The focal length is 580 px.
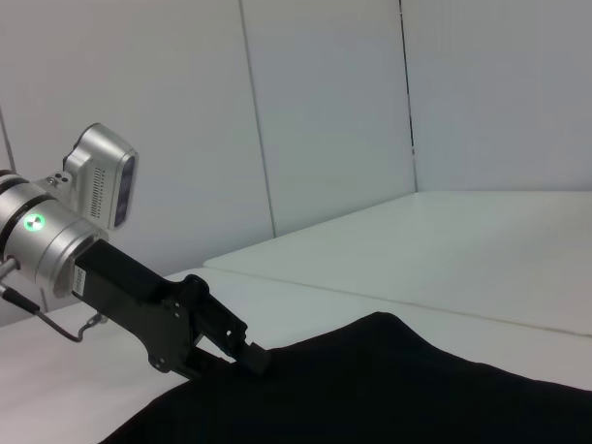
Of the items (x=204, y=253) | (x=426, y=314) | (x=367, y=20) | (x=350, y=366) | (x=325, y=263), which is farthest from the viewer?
(x=367, y=20)

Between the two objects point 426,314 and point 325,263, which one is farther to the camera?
point 325,263

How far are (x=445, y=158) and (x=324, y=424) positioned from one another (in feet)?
3.081

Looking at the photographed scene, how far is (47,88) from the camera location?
0.809 m

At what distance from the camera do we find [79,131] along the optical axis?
2.760 ft

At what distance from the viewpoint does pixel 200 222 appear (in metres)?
0.972

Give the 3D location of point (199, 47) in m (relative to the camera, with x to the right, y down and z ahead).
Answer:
(-0.154, -0.279, 0.941)

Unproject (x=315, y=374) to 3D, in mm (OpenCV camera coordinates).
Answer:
(15, 115, 444)

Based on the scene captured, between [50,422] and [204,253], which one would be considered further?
[204,253]

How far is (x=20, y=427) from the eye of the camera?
1.496 ft

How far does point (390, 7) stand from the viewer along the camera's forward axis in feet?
3.940

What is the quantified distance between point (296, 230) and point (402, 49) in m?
0.457

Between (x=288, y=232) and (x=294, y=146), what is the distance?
0.158 meters

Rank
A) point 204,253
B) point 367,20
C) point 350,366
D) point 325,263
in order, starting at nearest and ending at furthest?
1. point 350,366
2. point 325,263
3. point 204,253
4. point 367,20

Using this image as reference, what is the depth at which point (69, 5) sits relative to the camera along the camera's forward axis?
81.4cm

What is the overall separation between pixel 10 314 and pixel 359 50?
775 mm

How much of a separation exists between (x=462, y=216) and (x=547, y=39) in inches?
13.58

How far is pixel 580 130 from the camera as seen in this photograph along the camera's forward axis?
102.7cm

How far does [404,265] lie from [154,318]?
416 mm

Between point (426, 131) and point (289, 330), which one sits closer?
point (289, 330)

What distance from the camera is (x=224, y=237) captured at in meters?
1.003

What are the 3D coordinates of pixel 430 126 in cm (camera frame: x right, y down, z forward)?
(28.4, -20.2, 124.0)

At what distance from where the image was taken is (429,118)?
1.237 meters
